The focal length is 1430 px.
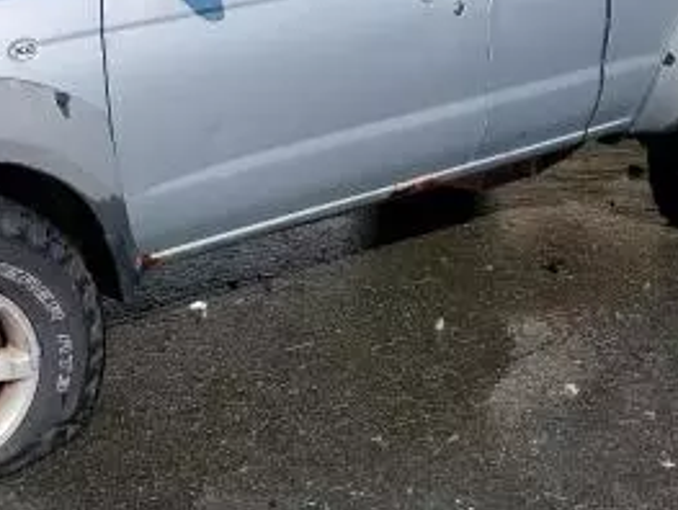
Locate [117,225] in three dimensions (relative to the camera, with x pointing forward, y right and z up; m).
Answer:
(3.55, -0.55, 0.07)

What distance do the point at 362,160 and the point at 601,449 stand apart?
1.00 m

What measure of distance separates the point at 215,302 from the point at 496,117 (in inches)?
45.4

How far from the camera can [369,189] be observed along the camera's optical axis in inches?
164

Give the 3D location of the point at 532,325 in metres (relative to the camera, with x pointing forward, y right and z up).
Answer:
(4.62, 0.60, -0.22)

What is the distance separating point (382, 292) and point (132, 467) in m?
1.46

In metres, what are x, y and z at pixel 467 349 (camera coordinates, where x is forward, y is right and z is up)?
(4.44, 0.38, -0.28)

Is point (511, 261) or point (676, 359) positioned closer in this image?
point (676, 359)

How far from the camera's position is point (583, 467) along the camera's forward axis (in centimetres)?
372

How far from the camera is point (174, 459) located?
12.2ft

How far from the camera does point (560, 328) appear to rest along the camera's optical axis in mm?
4602

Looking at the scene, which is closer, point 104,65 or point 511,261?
point 104,65

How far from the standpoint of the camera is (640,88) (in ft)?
16.0

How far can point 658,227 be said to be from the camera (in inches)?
218

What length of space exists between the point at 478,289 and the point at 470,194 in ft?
3.80

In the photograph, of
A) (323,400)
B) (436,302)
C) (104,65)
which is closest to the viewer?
(104,65)

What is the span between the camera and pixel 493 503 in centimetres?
353

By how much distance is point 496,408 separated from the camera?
404 centimetres

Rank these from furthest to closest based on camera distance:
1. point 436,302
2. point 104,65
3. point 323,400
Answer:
point 436,302 → point 323,400 → point 104,65

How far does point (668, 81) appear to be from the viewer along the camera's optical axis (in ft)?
16.2

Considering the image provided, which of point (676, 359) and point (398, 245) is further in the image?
point (398, 245)

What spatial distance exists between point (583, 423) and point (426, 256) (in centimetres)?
140

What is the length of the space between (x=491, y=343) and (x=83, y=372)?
4.67ft
